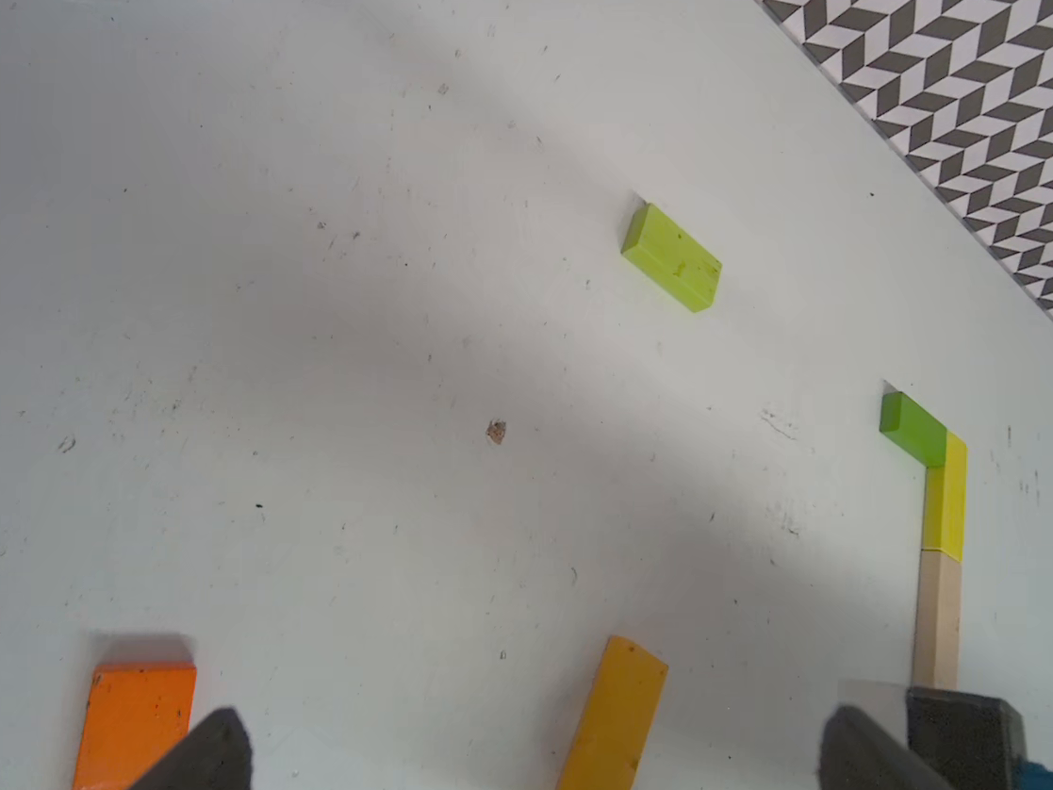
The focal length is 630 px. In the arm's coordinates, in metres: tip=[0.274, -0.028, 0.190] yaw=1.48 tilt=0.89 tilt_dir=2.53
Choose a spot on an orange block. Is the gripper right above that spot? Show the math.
Orange block: pixel (142, 698)
Spot straight below the gripper: (260, 617)
Offset right in the picture ≈ -0.036 m
Offset up in the picture ≈ -0.019 m
Picture right, in the arm's axes = (cos(yaw), sin(yaw)) = (cos(1.48), sin(1.48)) = (0.091, 0.996)
Picture up, in the arm's axes = (-sin(yaw), cos(yaw)) = (-0.996, 0.091)
Move = offset right × picture right + offset up × picture up = -0.036 × (0.091, 0.996) + (-0.019) × (-0.996, 0.091) = (0.016, -0.038) m
Goal = tip + move = (0.274, -0.028) + (0.016, -0.038) = (0.290, -0.066) m
Distance to move = √(0.016² + (-0.038)²) = 0.041 m
Lined up (within 0.02 m)? 0.041 ≥ 0.02, so no
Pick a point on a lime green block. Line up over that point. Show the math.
Lime green block: pixel (676, 262)
Spot straight below the gripper: (260, 617)
Offset right in the picture ≈ 0.207 m
Offset up in the picture ≈ 0.172 m
Picture right, in the arm's axes = (cos(yaw), sin(yaw)) = (cos(1.48), sin(1.48)) = (0.091, 0.996)
Picture up, in the arm's axes = (-sin(yaw), cos(yaw)) = (-0.996, 0.091)
Move = offset right × picture right + offset up × picture up = 0.207 × (0.091, 0.996) + 0.172 × (-0.996, 0.091) = (-0.152, 0.222) m
Goal = tip + move = (0.274, -0.028) + (-0.152, 0.222) = (0.122, 0.194) m
Distance to move = √((-0.152)² + 0.222²) = 0.269 m
Already lined up (within 0.02 m)? 0.269 ≥ 0.02, so no
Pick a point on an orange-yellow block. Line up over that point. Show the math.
Orange-yellow block: pixel (595, 784)
Spot straight below the gripper: (260, 617)
Offset right in the picture ≈ 0.145 m
Offset up in the picture ≈ -0.070 m
Picture right, in the arm's axes = (cos(yaw), sin(yaw)) = (cos(1.48), sin(1.48)) = (0.091, 0.996)
Picture up, in the arm's axes = (-sin(yaw), cos(yaw)) = (-0.996, 0.091)
Move = offset right × picture right + offset up × picture up = 0.145 × (0.091, 0.996) + (-0.070) × (-0.996, 0.091) = (0.083, 0.138) m
Goal = tip + move = (0.274, -0.028) + (0.083, 0.138) = (0.357, 0.110) m
Distance to move = √(0.083² + 0.138²) = 0.161 m
Already lined up (within 0.02 m)? 0.161 ≥ 0.02, so no
